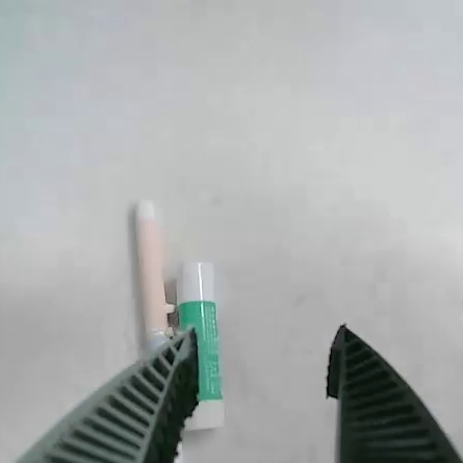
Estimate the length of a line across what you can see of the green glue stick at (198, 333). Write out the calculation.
Real span ~ 8.2 cm
Opposite edges: (194, 263), (205, 428)
Apparent span = sqrt((205 - 194)**2 + (428 - 263)**2) = 165 px
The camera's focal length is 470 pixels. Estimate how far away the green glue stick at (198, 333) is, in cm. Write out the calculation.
Depth = focal length * real span / apparent span = 470 * 8.2 / 165 = 23.4 cm
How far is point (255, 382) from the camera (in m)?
0.23
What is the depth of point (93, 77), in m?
0.30
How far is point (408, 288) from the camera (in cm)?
25.3
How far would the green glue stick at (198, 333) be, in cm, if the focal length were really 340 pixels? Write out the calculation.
Depth = focal length * real span / apparent span = 340 * 8.2 / 165 = 16.9 cm
